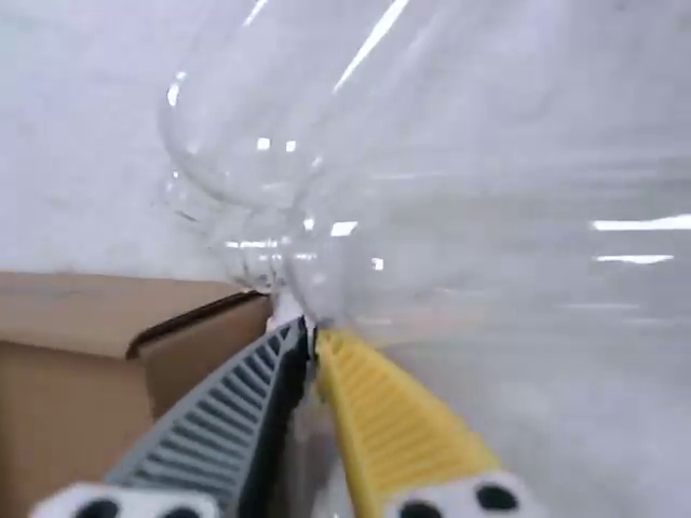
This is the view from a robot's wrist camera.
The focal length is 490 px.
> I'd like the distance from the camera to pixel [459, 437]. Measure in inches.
3.6 inches
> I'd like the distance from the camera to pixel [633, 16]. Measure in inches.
4.8 inches
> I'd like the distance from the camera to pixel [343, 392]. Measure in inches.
4.3 inches
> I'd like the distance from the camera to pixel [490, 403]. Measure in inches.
5.5 inches
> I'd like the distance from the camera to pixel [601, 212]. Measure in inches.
5.1 inches
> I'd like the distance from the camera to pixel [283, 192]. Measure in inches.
6.2 inches
